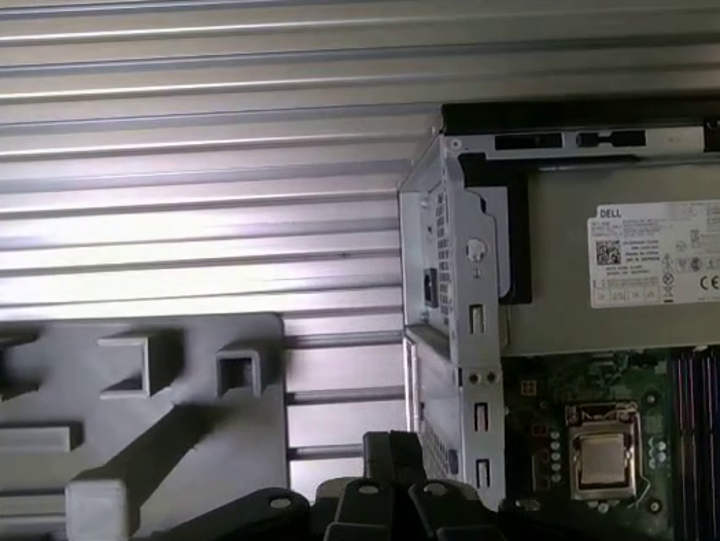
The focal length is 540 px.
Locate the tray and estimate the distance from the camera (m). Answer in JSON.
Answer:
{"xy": [251, 419], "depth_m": 0.371}

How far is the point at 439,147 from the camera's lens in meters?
0.23

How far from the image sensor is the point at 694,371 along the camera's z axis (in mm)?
368

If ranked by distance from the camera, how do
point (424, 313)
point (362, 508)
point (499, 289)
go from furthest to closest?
point (424, 313) > point (499, 289) > point (362, 508)

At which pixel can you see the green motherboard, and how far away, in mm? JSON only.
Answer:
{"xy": [552, 424], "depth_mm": 368}

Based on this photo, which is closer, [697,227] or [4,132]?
[697,227]

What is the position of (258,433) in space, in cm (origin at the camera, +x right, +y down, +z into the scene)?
(-7.1, 11.3, 37.1)

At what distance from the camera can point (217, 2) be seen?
0.38 meters

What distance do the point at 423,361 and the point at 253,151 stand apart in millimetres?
190

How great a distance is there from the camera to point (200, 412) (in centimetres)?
36.9

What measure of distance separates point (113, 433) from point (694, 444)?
39.8 centimetres

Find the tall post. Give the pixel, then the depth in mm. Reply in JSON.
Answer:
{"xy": [100, 501], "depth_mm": 230}

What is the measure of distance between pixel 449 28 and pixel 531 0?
0.198ft

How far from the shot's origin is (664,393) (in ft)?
1.23

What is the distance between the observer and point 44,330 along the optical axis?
0.37 m

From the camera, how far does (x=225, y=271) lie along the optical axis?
0.38 m

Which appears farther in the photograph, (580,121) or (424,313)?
(424,313)

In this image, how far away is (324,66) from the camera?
1.241 feet

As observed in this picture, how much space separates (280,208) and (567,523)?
0.30 metres

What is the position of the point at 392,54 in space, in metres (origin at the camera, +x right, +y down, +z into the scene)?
(0.023, -0.149, 0.379)
